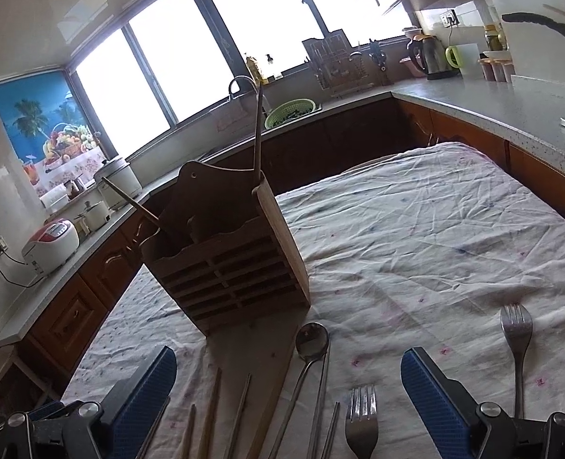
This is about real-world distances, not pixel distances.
point (111, 374) / point (249, 58) distance: 75.9 inches
point (197, 62) camera range: 75.3 inches
point (301, 367) camera distance: 9.6 inches
estimated depth of point (201, 28): 69.7 inches
point (111, 374) distance to camera: 13.4 inches
farther object (point (249, 58) | point (417, 317)): Point (249, 58)
